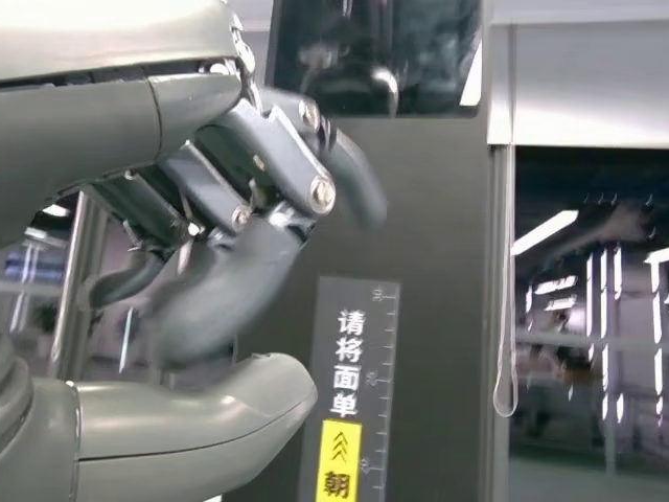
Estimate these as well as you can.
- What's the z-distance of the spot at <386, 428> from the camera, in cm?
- 24.1 cm
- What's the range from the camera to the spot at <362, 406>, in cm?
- 24.3 cm
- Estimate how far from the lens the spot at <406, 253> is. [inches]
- 9.8 in
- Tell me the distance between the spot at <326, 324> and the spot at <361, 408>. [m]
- 0.048 m
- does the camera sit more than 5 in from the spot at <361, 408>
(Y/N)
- Y
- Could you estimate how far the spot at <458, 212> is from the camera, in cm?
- 24.8 cm
